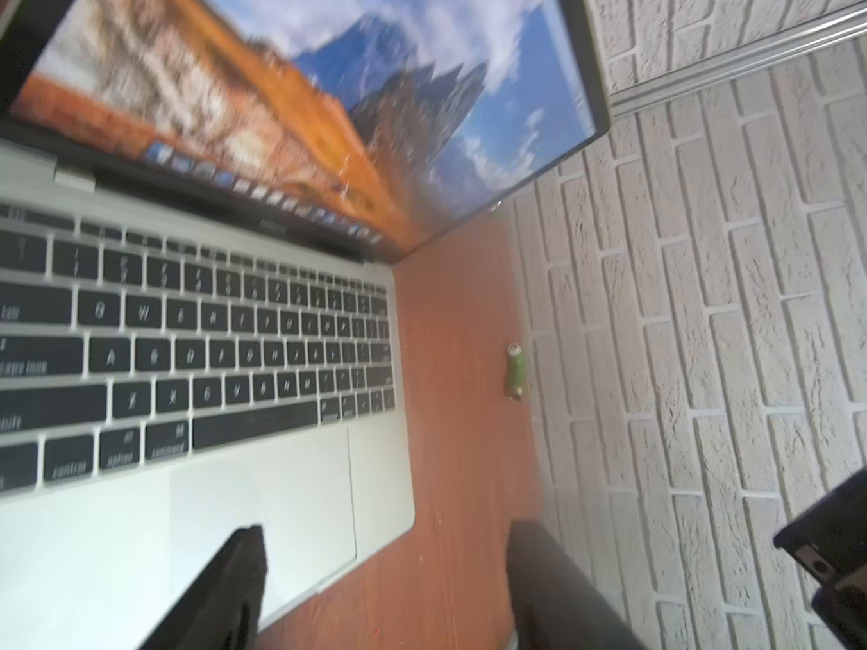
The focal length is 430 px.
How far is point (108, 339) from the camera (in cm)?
19.0
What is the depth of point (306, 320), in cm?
29.9
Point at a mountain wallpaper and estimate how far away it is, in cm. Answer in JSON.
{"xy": [256, 42], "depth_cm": 16.3}
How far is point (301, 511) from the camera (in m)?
0.271
